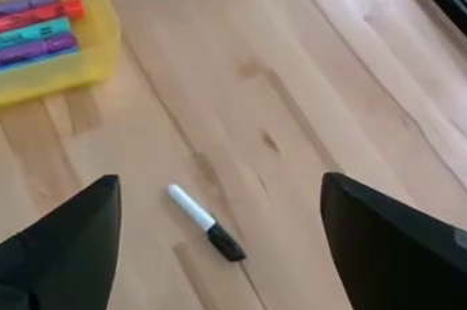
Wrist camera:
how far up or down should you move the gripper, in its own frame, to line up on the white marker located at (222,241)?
It's 6.5 inches down in the gripper's frame.
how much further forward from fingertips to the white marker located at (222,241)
The white marker located at (222,241): 8.4 inches.
